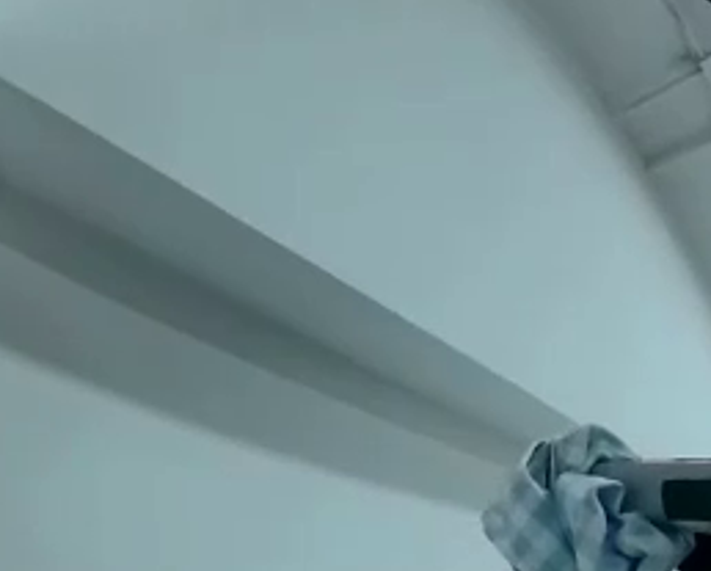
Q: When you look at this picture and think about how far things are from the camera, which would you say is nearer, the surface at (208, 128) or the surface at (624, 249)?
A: the surface at (208, 128)
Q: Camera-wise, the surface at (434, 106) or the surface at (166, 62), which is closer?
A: the surface at (166, 62)
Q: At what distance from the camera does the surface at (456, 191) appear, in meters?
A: 0.587m
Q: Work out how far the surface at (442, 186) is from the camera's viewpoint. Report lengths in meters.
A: 0.573m
